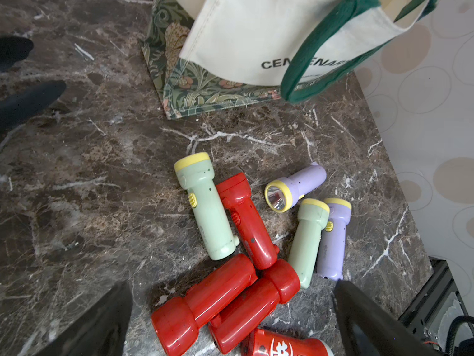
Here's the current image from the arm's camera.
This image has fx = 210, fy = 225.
Toward the lilac flashlight seen at (285, 190), the green handle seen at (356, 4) must move in the image in this vertical direction: down.
Looking at the pale green flashlight seen at (194, 170) and the cream tote bag seen at (238, 47), the one lying closer to the gripper's fingertips is the pale green flashlight.
Horizontal move in the image needed to bring the cream tote bag seen at (238, 47) to the green handle: right.
In this photo, the way the pale green flashlight seen at (194, 170) must go, left or right, to reach the lilac flashlight seen at (285, 190) is right.
the depth move for the green handle to reach the lilac flashlight seen at (285, 190), relative to the camera, is farther
